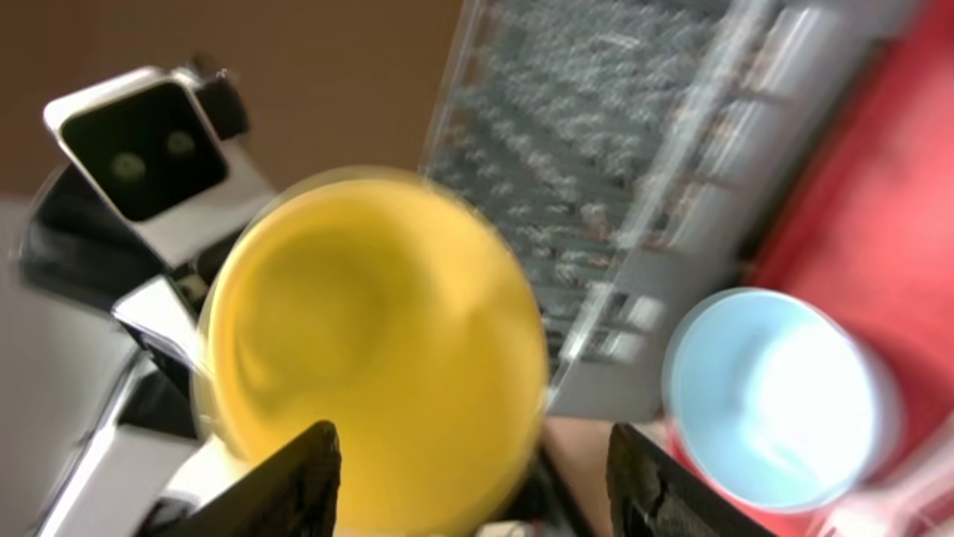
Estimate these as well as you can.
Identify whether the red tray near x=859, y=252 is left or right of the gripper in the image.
right
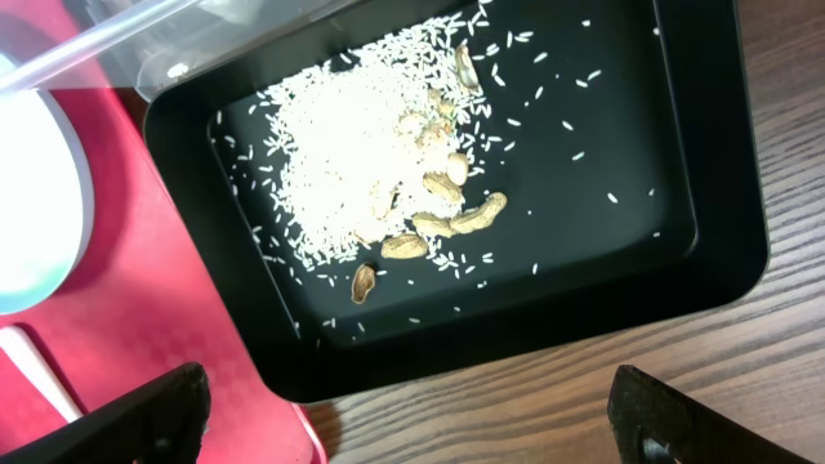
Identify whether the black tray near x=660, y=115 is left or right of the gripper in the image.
right
